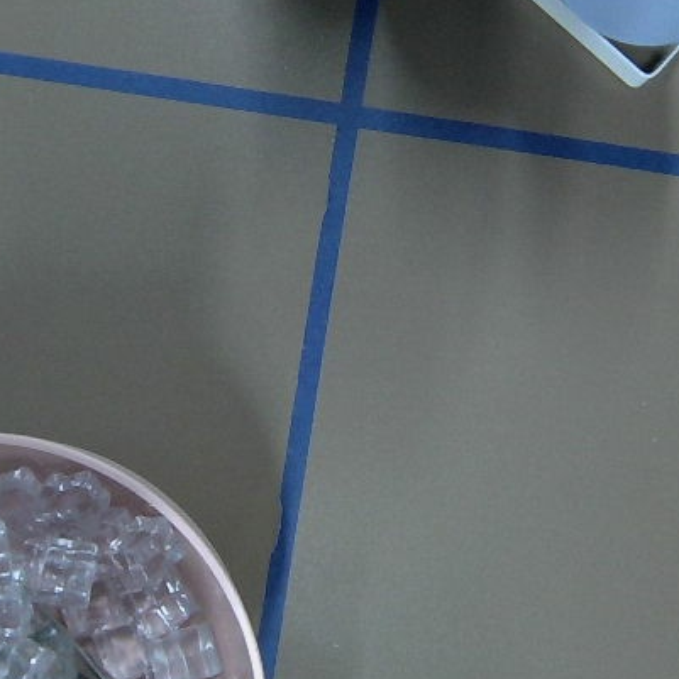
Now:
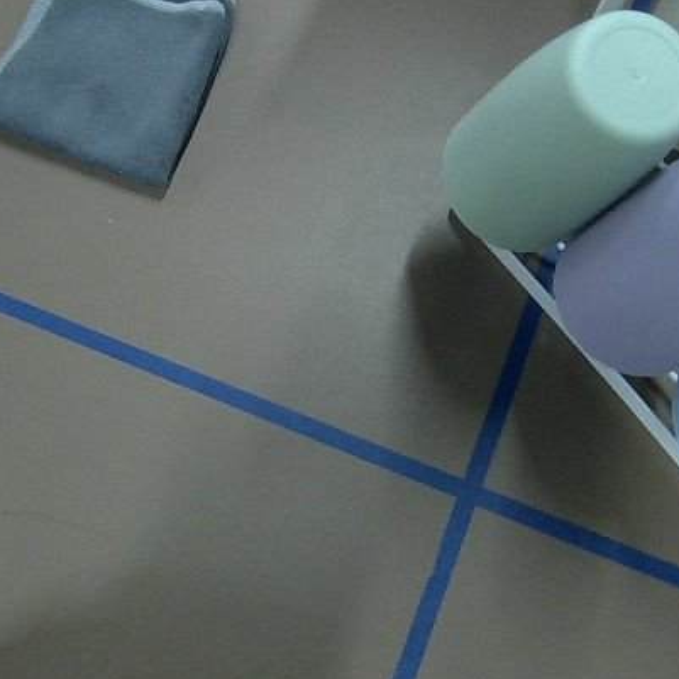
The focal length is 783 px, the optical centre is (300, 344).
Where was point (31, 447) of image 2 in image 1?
out of view
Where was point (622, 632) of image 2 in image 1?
[528, 219]
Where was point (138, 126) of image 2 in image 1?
out of view
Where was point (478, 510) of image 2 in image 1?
[362, 132]
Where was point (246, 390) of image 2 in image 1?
[81, 62]
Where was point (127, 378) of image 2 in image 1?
out of view
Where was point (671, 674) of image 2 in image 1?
[582, 248]
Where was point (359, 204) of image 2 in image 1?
out of view
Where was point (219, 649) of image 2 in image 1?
[127, 336]
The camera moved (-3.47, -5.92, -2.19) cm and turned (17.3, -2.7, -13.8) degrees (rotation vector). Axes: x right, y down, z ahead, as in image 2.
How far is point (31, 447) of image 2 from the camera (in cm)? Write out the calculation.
Match in image 1: out of view, so can't triangulate
Estimated depth ≈ 40.7 cm
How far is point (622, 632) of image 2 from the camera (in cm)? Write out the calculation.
Match in image 1: (528, 219)
Lens distortion: small
With the camera's turn undone = (528, 219) rotated by (-17.3, 2.7, 13.8) degrees = (566, 519)
Shift in y = 519 − 632 = -113 px
Pixels from centre = 519 − 344 = 175 px
Depth = (focal length × move down − pixels from centre × move ahead) / shift = (783 × (-5.92) − 175 × (-2.19)) / (-113) = (-4635.36 − (-383.25)) / (-113) = -4252.11 / (-113) = 37.6 cm
